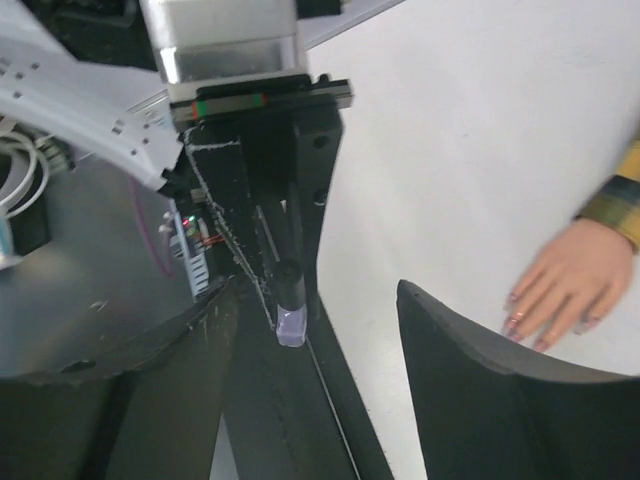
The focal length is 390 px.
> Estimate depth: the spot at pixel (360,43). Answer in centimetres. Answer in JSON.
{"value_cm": 65.0}
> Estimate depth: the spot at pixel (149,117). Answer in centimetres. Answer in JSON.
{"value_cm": 70.5}
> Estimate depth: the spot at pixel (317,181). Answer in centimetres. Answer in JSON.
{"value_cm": 18.7}
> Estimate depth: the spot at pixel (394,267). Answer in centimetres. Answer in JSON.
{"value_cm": 49.4}
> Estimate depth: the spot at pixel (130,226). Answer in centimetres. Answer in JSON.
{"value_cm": 61.8}
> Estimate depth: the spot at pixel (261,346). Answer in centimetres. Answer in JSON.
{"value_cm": 49.3}
